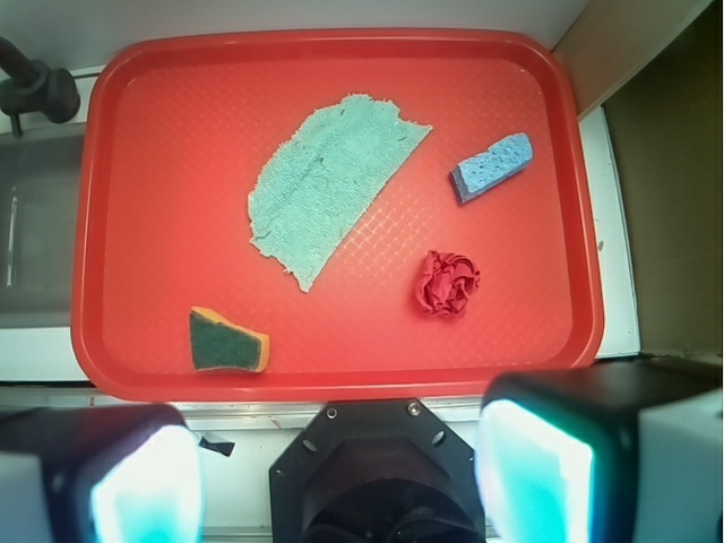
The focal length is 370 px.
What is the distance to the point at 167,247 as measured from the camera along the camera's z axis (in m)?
0.289

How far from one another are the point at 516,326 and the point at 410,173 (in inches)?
5.82

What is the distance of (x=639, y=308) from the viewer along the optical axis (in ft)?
0.999

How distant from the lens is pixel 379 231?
0.295m

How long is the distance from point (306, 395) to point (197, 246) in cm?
14.1

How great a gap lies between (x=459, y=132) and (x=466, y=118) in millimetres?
15

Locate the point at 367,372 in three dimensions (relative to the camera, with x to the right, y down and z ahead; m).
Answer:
(0.017, 0.072, 0.279)

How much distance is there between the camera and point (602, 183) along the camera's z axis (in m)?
0.315

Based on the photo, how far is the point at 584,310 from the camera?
0.927 feet

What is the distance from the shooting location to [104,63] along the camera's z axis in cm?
31.2

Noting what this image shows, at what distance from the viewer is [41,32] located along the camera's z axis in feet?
0.890

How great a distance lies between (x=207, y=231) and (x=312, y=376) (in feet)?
0.454

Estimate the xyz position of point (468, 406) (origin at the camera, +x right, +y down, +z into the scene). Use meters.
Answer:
(0.094, 0.098, 0.278)

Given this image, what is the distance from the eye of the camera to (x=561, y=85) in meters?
0.302

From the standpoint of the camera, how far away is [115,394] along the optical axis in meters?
0.261

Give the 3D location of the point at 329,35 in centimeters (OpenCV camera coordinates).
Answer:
(-1.2, -19.9, 29.9)

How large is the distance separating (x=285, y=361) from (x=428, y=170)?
0.619 feet
